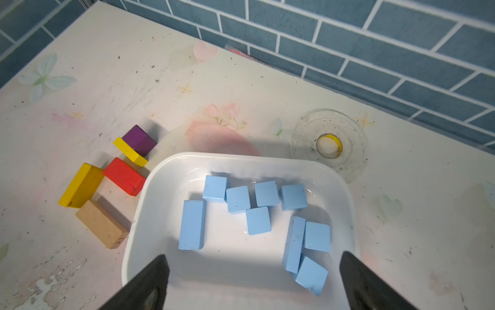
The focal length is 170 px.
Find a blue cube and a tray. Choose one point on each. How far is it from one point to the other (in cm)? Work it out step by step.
Blue cube: at (195, 207), depth ≈ 24.4 cm
Tray: at (231, 274), depth ≈ 23.0 cm
Offset in the image plane ≈ 9.5 cm
Depth offset = 24.4 − 23.0 = 1.4 cm
Distance = √(offset in the image plane² + depth offset²) = √(9.5² + 1.4²) = 9.6 cm
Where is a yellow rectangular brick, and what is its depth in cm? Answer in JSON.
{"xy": [88, 178], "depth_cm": 25.4}
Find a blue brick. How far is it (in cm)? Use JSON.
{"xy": [434, 71], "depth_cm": 25.2}
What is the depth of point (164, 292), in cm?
9.2
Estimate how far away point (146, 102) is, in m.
0.327
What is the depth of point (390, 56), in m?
0.263
